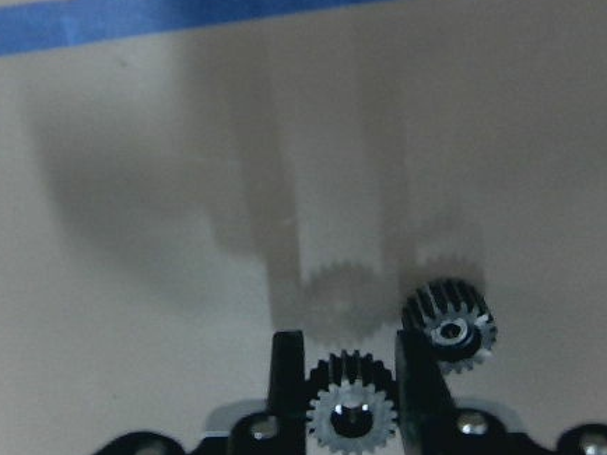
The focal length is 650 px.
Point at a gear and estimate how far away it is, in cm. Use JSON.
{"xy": [449, 310], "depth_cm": 15.4}
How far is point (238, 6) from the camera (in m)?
0.133
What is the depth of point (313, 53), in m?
0.138
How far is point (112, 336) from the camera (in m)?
0.163
